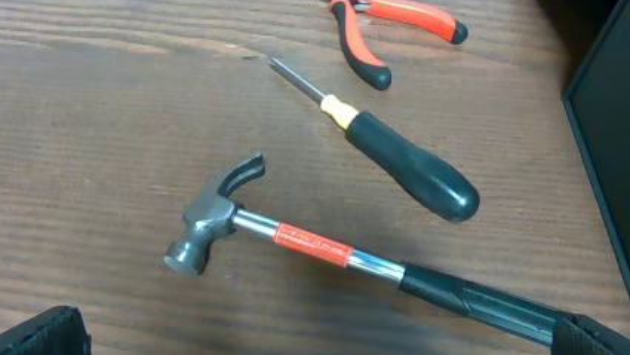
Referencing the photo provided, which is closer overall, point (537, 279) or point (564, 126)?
point (537, 279)

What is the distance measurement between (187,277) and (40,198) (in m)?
0.087

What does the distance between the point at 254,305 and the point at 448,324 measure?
83 millimetres

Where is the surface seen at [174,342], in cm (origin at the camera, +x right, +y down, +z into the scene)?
(-5.7, 6.7, 19.8)

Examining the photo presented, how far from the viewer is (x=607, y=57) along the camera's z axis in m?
0.241

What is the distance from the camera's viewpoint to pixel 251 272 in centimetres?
21.6

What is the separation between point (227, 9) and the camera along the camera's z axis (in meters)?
0.326

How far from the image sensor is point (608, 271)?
21.9 cm

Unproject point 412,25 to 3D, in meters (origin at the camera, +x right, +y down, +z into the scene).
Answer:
(0.065, -0.101, 0.319)

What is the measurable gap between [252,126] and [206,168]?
1.40 inches

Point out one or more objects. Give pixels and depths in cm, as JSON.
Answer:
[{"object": "hammer", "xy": [335, 256], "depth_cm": 21.1}, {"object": "black-handled screwdriver", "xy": [387, 153], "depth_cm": 24.3}]

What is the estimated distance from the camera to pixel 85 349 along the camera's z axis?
0.324 ft

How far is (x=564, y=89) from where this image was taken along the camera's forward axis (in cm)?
28.7

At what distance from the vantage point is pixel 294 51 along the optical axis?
302 mm

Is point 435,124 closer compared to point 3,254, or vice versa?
point 3,254

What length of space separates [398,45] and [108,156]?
186 millimetres

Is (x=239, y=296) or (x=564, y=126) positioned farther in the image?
(x=564, y=126)

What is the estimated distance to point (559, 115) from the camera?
0.275 m
